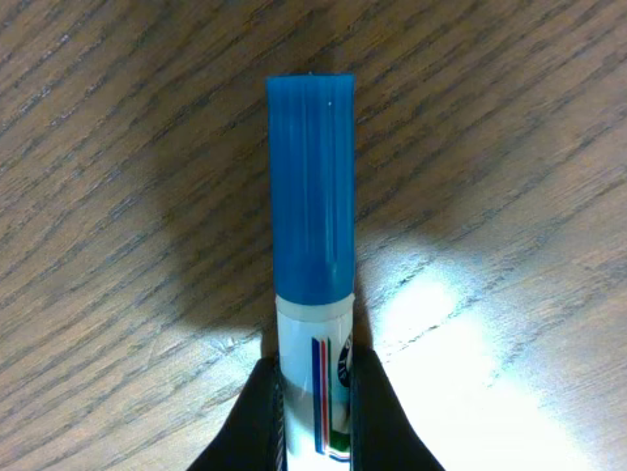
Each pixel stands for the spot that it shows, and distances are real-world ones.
From point (86, 249) to point (393, 182) it is 6.5 cm.
The depth of point (393, 182) is 8.2 cm.
The distance between the camera and point (122, 22) comes out to 7.3 cm.
The scene depth at point (86, 249) is 8.9 cm.
The scene depth at point (314, 153) is 6.9 cm.
